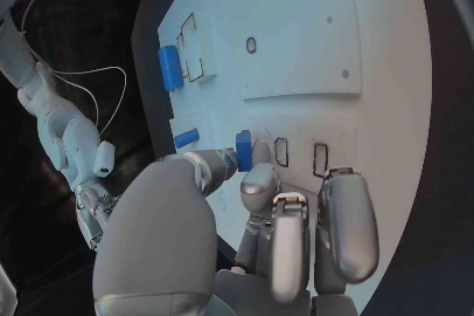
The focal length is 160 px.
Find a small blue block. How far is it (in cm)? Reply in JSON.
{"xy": [168, 56], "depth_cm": 21.4}
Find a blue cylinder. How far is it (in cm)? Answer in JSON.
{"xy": [192, 136], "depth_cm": 23.2}
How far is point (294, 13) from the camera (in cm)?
8.6
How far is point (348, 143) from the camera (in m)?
0.092
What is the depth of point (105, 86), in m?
0.737
